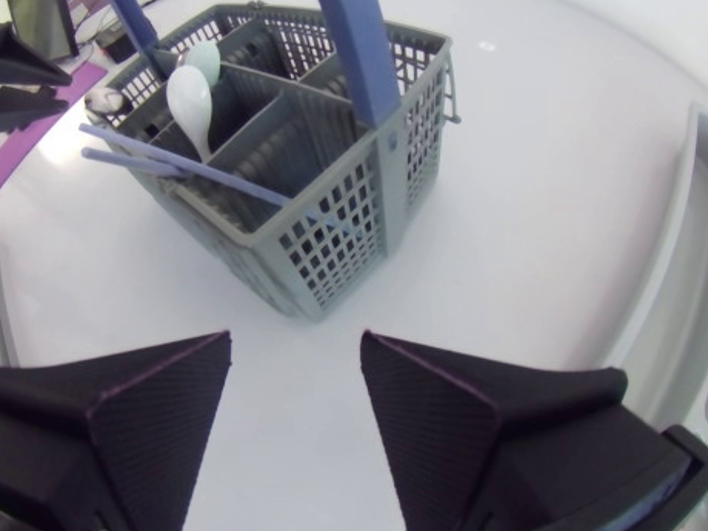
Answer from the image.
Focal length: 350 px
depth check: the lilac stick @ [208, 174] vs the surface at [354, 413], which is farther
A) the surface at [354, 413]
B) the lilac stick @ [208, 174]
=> A
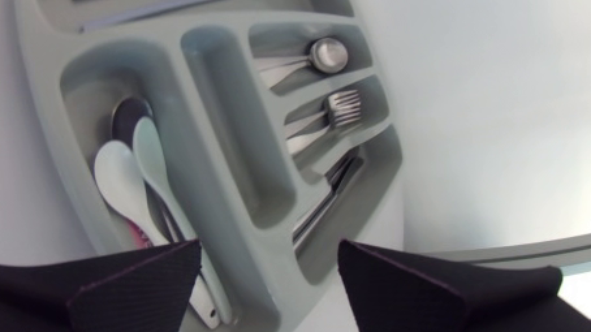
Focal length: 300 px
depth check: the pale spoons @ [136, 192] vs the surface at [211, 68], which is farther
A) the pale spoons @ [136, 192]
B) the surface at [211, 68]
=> B
